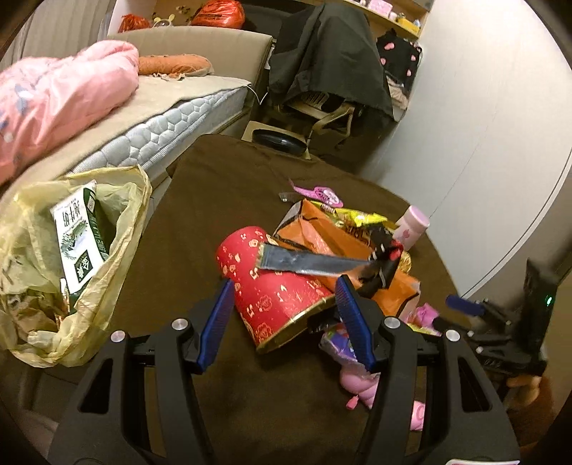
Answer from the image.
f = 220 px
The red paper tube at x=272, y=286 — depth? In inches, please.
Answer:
5.3 inches
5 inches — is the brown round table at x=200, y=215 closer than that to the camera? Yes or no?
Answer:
no
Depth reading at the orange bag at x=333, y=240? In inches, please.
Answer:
7.4 inches
